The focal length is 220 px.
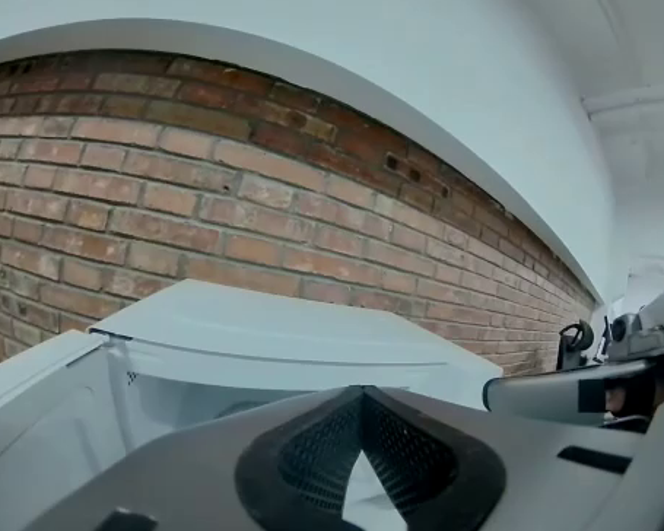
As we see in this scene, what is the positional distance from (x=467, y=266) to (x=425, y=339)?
45.5cm

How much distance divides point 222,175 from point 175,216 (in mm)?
120

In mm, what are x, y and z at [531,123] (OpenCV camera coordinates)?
(657, -503, 500)

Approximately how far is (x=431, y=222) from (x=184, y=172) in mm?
604

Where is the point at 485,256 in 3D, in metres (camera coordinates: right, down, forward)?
(0.543, -0.040, 0.675)

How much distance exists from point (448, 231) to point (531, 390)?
1.948ft

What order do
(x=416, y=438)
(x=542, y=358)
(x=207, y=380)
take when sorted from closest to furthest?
(x=416, y=438)
(x=207, y=380)
(x=542, y=358)

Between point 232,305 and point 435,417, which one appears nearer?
point 435,417

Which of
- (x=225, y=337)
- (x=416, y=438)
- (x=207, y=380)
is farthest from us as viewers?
(x=225, y=337)

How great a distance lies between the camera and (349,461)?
85 mm

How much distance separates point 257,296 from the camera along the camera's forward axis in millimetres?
398

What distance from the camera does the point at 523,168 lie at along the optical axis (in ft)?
1.624

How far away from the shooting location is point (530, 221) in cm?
63.9

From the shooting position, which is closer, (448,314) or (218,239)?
(218,239)

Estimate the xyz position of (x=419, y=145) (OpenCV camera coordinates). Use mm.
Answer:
(236, -340, 545)

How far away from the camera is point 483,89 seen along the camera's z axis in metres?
0.417

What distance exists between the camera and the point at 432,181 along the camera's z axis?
0.569 metres

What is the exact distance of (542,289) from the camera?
0.887 meters

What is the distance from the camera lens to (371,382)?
0.200 metres

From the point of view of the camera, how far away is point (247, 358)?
0.541 feet

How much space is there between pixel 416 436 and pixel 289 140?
1.699 feet

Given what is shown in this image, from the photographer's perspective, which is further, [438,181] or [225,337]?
[438,181]

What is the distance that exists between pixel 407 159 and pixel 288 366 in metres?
0.568
